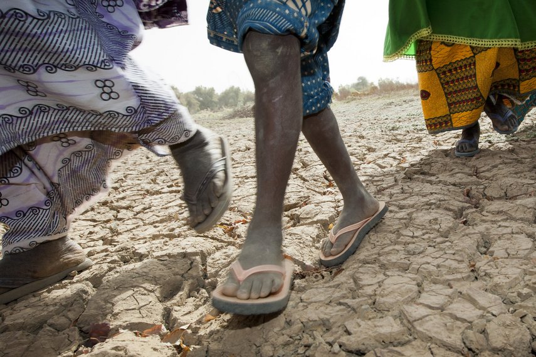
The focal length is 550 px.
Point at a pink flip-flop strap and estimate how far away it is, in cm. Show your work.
Position in the image: (254, 270)
Endpoints: (232, 271), (284, 269)
Apparent size = sqrt((284 - 232)^2 + (271 - 269)^2) = 52 px
True size ≈ 8.7 cm
Distance from the camera = focal length * true size / apparent size = 550 * 8.7 / 52 = 92.0 cm
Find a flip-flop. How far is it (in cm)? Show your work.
Position in the image: (225, 192)
Endpoints: (204, 231), (226, 140)
Apparent size = sqrt((226 - 204)^2 + (231 - 140)^2) = 94 px
True size ≈ 18.7 cm
Distance from the camera = focal length * true size / apparent size = 550 * 18.7 / 94 = 109.4 cm
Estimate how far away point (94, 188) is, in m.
1.36
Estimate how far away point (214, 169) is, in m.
1.13
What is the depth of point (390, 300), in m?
0.98
